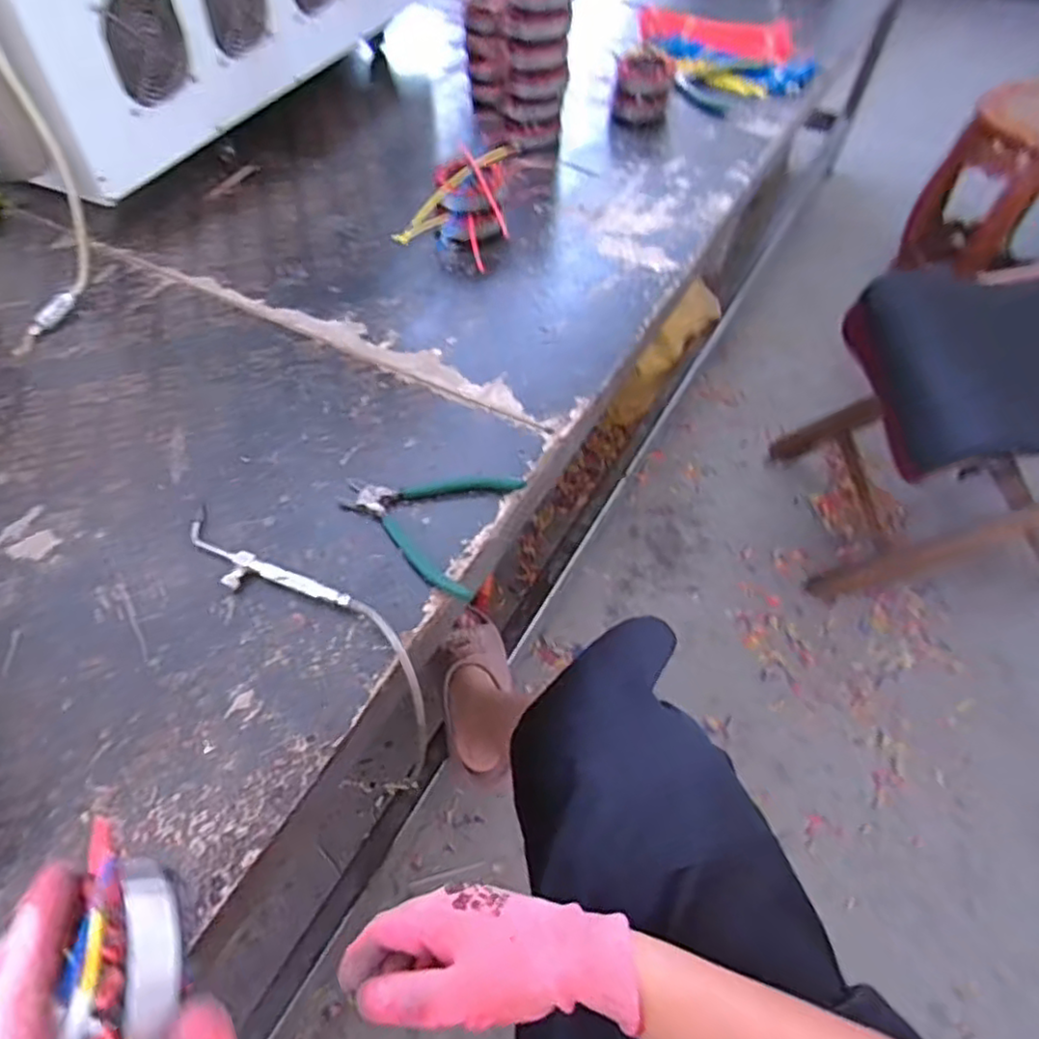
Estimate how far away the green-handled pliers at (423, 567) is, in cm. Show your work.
Opposite edges: (353, 487), (522, 486)
Real span across the view ≈ 14.1 cm
Apparent span = √((522 − 353)² + (487 − 486)²) = 169 px
Focal length ≈ 660 px
Depth = focal length × real span / apparent span = 660 × 14.1 / 169 = 55.1 cm
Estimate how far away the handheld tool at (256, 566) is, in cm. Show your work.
Opposite edges: (193, 519), (347, 609)
Real span across the view ≈ 14.1 cm
Apparent span = √((347 − 193)² + (609 − 519)²) = 178 px
Depth = focal length × real span / apparent span = 660 × 14.1 / 178 = 52.3 cm
